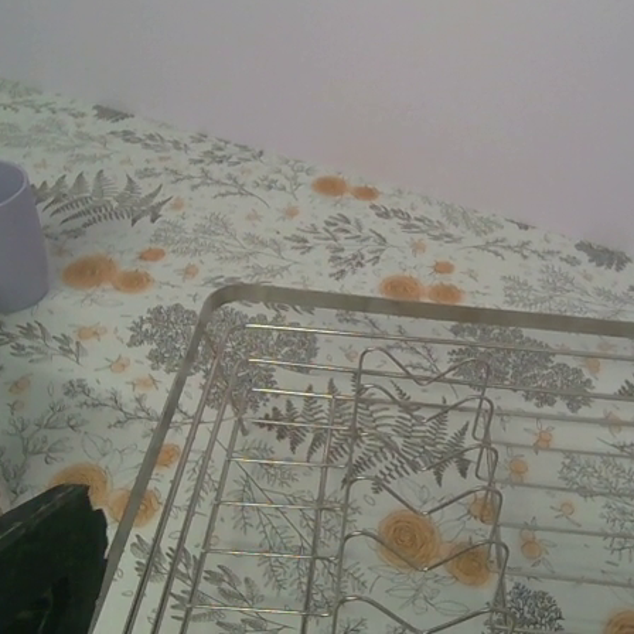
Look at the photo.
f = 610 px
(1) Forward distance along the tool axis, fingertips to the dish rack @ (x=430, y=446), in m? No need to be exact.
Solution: Approximately 0.28 metres.
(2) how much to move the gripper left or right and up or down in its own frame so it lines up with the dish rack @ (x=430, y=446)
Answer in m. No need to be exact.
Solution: It's 0.03 metres to the right and 0.21 metres down in the gripper's frame.
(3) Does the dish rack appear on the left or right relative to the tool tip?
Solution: Right for the dish rack.
